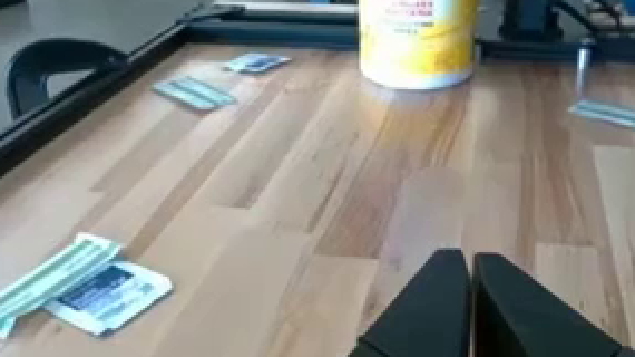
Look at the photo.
square (x, y): [76, 288]
range to the surface at [379, 244]: 0.424 m
real distance the surface at [43, 43] to the surface at [629, 34]: 0.560 m
